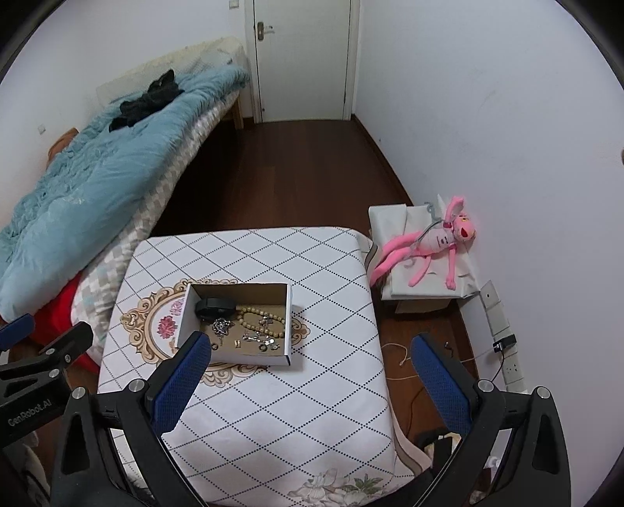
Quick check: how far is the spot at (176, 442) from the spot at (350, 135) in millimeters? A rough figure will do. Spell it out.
two thousand one hundred thirty-one millimetres
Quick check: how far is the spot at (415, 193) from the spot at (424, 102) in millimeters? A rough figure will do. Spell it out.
four hundred seventy-five millimetres
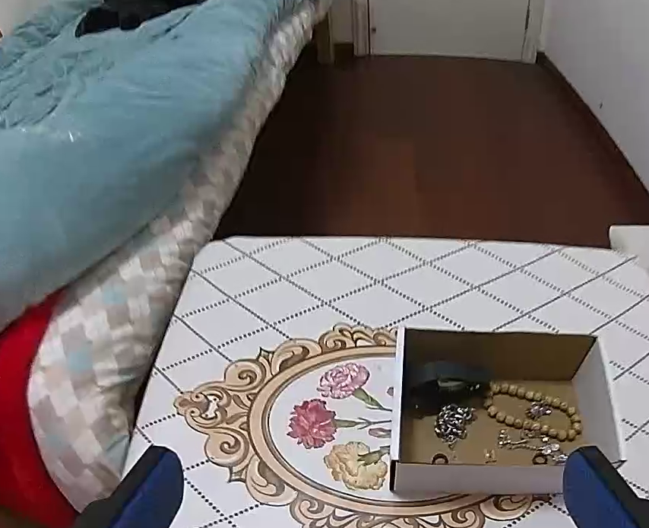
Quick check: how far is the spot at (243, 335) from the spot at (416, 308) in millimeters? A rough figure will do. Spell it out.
one hundred eighty millimetres
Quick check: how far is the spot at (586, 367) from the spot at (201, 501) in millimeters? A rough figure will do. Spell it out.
three hundred fifty-nine millimetres
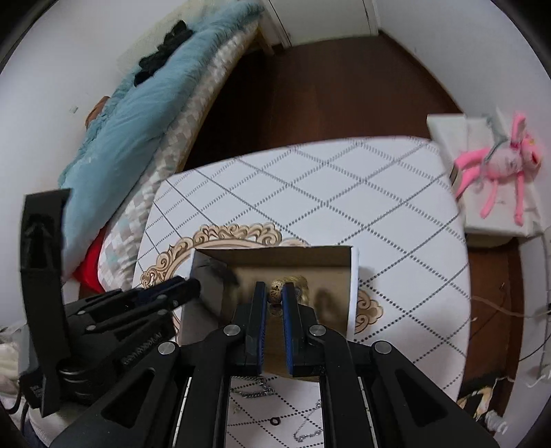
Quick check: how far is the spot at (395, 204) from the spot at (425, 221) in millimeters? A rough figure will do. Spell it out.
forty-five millimetres
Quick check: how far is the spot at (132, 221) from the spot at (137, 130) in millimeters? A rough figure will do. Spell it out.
two hundred thirty-three millimetres
